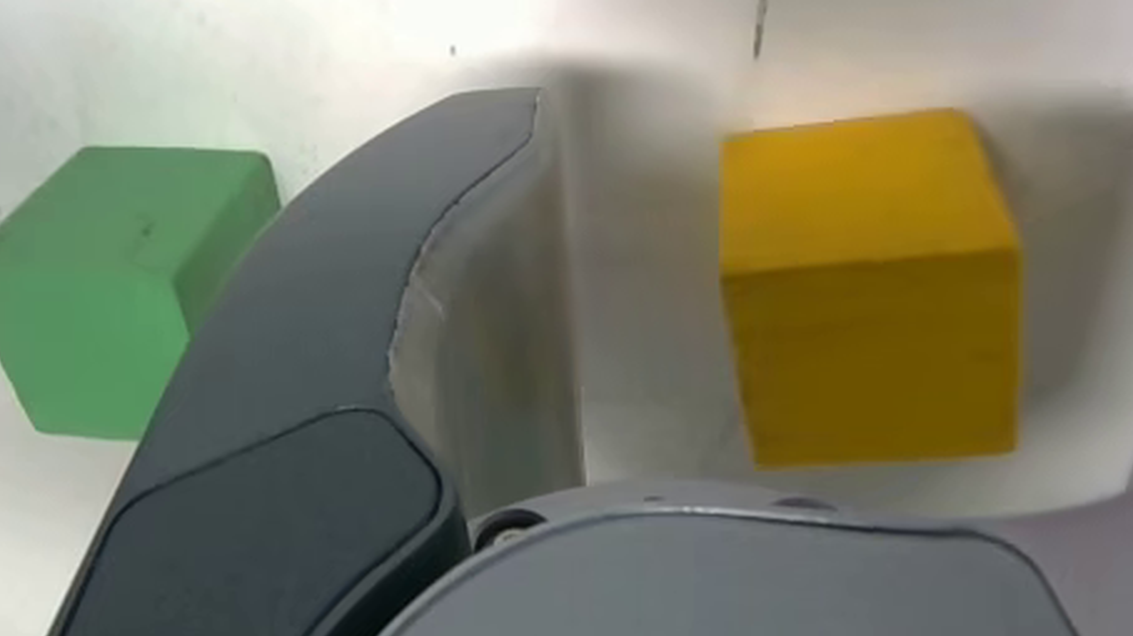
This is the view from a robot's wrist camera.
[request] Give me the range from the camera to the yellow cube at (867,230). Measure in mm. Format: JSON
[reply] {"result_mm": 141}
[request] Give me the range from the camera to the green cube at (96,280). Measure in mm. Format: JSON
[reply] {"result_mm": 156}
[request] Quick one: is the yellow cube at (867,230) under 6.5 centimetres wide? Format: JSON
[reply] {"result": true}
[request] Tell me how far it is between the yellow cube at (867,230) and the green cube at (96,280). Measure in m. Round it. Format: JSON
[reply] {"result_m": 0.12}
